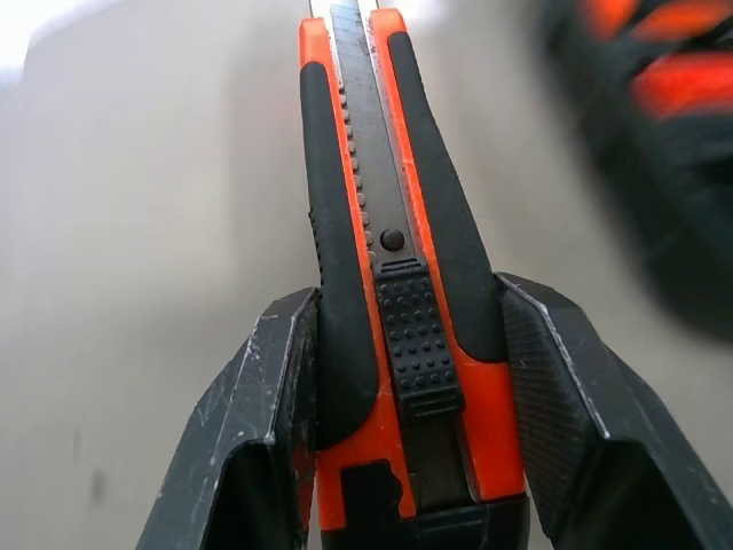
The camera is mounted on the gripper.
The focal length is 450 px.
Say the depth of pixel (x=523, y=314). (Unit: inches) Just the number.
3.0
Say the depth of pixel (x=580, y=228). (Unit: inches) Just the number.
4.6
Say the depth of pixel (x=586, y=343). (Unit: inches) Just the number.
2.6
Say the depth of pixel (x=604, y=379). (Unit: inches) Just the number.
2.4
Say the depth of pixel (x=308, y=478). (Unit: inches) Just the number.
2.7
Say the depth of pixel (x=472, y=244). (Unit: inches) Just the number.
3.6
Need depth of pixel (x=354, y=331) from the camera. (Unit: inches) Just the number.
3.3
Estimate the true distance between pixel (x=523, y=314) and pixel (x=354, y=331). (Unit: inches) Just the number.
1.2
